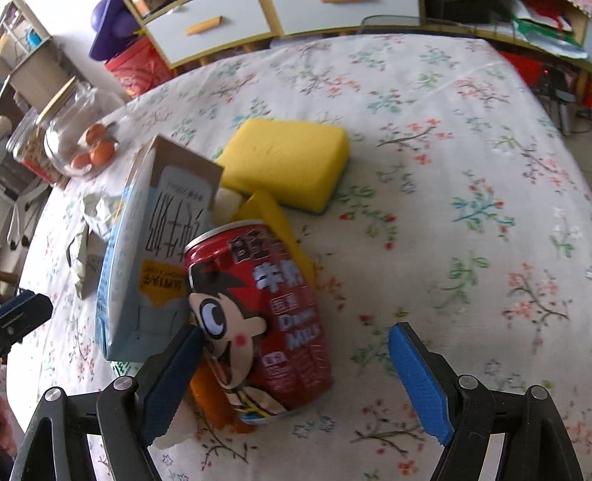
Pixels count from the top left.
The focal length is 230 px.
| distance from the surface at (258, 237) to the surface at (197, 195) | 1.7 in. |
| farther object (the surface at (186, 217) | the surface at (299, 387)) | The surface at (186, 217). |
| depth at the surface at (258, 237) | 4.1 in. |
| nearest pick (the surface at (275, 26), the surface at (306, 423)) | The surface at (306, 423). |
| sensor-to-surface at (394, 270) distance | 5.2 in. |
| viewer distance to the surface at (197, 195) | 4.8 in. |
| the surface at (394, 270) → the surface at (186, 217) length | 4.4 in. |
